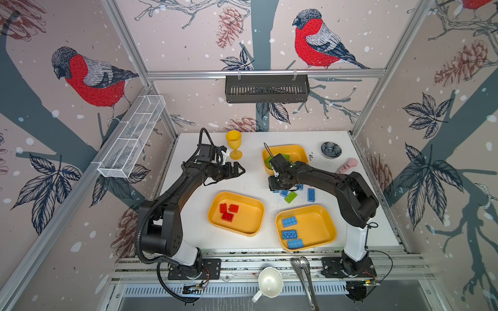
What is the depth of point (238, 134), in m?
1.028
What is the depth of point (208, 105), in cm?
113.1
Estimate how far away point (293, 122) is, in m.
1.242
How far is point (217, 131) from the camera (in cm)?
128.7
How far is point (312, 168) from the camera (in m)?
0.659
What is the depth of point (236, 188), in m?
0.992
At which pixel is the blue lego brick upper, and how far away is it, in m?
(293, 234), 0.814 m
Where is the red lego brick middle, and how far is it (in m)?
(233, 208), 0.902 m
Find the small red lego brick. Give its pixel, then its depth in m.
(223, 207), 0.910 m
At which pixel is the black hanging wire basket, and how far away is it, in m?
(238, 90), 0.972 m
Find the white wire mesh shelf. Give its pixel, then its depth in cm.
(151, 106), 94.9 cm
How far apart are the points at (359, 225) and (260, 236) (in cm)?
44.8
